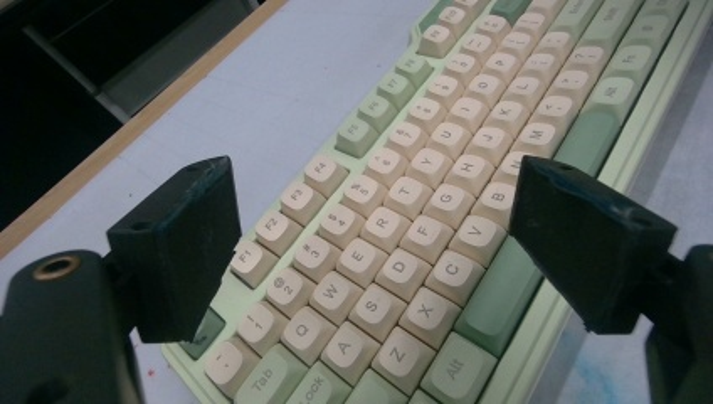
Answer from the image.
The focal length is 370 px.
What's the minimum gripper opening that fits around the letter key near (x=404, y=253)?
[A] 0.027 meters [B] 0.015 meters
B
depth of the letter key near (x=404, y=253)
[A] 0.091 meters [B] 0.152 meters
B
